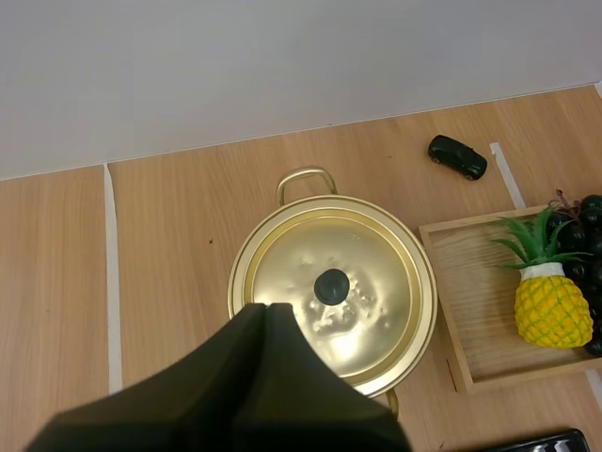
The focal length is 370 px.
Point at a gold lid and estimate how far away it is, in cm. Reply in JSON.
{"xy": [369, 282], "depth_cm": 30.4}
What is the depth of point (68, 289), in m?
0.373
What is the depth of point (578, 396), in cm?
34.3
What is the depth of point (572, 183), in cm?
41.8
